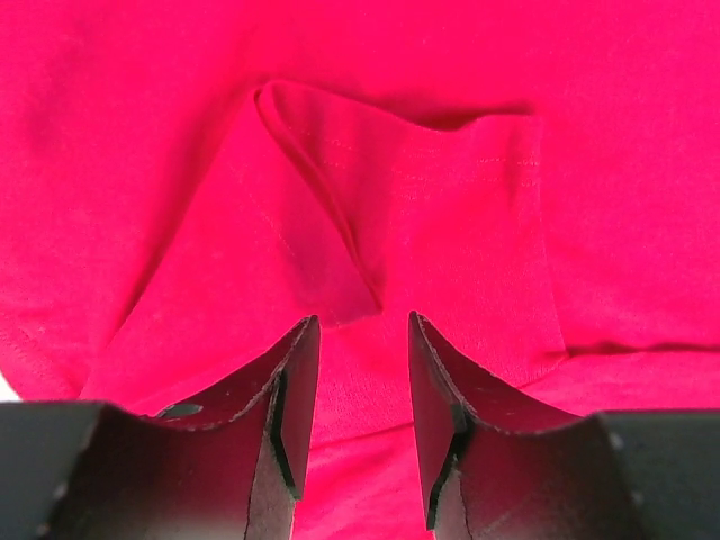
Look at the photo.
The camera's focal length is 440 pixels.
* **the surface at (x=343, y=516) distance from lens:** 22.0 centimetres
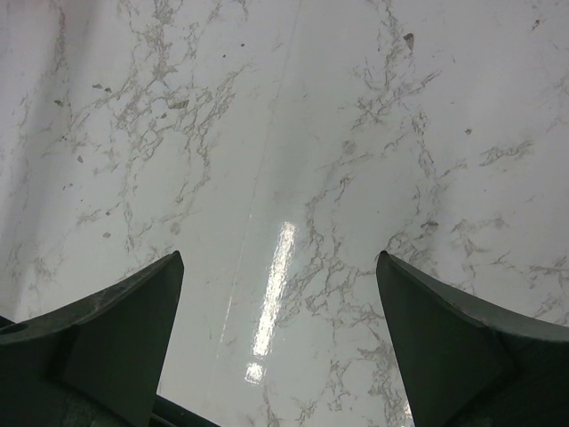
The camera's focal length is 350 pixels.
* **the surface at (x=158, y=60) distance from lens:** 39.3 centimetres
